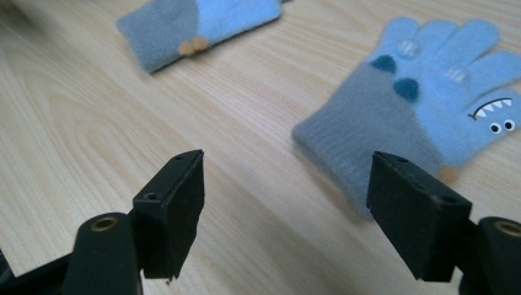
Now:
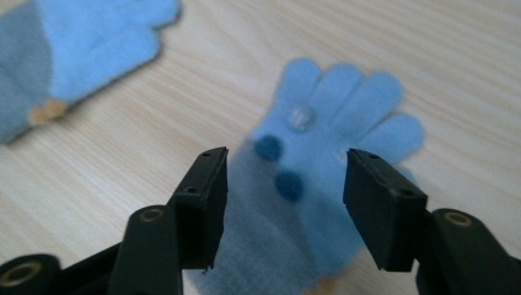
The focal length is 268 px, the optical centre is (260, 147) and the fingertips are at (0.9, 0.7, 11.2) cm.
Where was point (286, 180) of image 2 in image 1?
[403, 85]
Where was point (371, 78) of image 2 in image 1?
[469, 22]
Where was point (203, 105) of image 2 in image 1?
[316, 49]
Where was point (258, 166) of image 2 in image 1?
[376, 77]
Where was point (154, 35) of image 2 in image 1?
[277, 2]
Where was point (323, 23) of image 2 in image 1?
out of view
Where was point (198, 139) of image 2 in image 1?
[312, 72]
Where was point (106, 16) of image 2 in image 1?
out of view
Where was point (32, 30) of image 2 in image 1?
out of view
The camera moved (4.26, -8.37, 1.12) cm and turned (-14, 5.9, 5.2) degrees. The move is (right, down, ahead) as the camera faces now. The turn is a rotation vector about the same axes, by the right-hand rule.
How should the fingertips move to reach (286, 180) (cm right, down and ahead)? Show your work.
Same point in image 1: (403, 85)
Lens distortion: small
Without the rotation = (403, 85) rotated by (14, -5.9, -5.2) degrees = (372, 3)
Shift in y = 3 - 180 = -177 px
Pixels from centre = 3 - 147 = -144 px
Depth = (focal length × move down - pixels from centre × move ahead) / shift = (268 × (-8.37) - (-144) × 1.12) / (-177) = (-2243.16 - (-161.28)) / (-177) = -2081.88 / (-177) = 11.8 cm
Right of the camera = (x - centre x) × depth / focal length = (286 - 260) × 11.8 / 268 = 1.1 cm
Down from the camera = (y - centre y) × depth / focal length = (180 - 147) × 11.8 / 268 = 1.5 cm
Offset = (right, down, depth) - fingertips = (1.1, 1.5, 11.8) - (0.9, 0.7, 11.2) = (0.2, 0.8, 0.6) cm
Would closing now pinch that exact spot? yes
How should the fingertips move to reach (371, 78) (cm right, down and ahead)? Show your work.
Same point in image 1: (469, 22)
Lens distortion: small
Without the rotation = (469, 22) rotated by (14, -5.9, -5.2) degrees = (442, -76)
Shift in y = -76 - 78 = -154 px
Pixels from centre = -76 - 147 = -223 px
Depth = (focal length × move down - pixels from centre × move ahead) / shift = (268 × (-8.37) - (-223) × 1.12) / (-154) = (-2243.16 - (-249.76)) / (-154) = -1993.4 / (-154) = 12.9 cm
Right of the camera = (x - centre x) × depth / focal length = (371 - 260) × 12.9 / 268 = 5.3 cm
Down from the camera = (y - centre y) × depth / focal length = (78 - 147) × 12.9 / 268 = -3.3 cm
Offset = (right, down, depth) - fingertips = (5.3, -3.3, 12.9) - (0.9, 0.7, 11.2) = (4.4, -4.0, 1.7) cm
Would closing now pinch that exact spot? no
